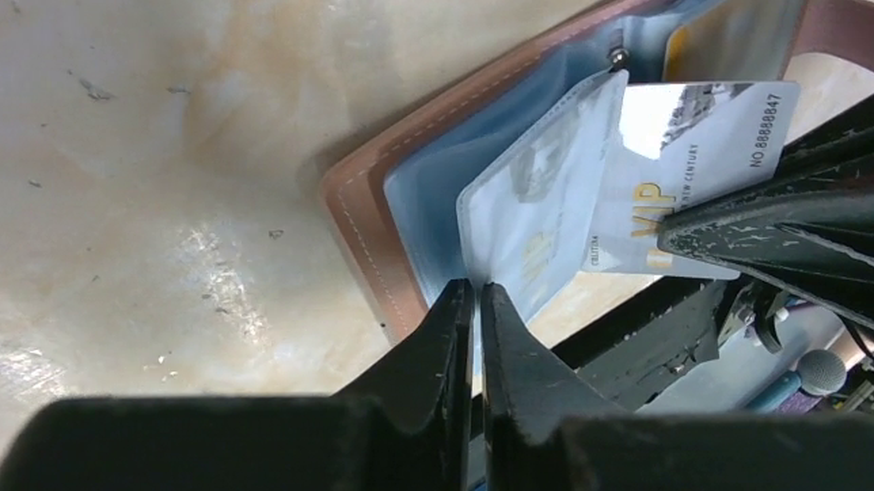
The lateral offset of the pale whitish credit card at 698,140 from the gripper fingertips is 2.3 inches to the right.
The remaining forward travel before the fingers are even with the pale whitish credit card at 698,140 is 1.4 inches.
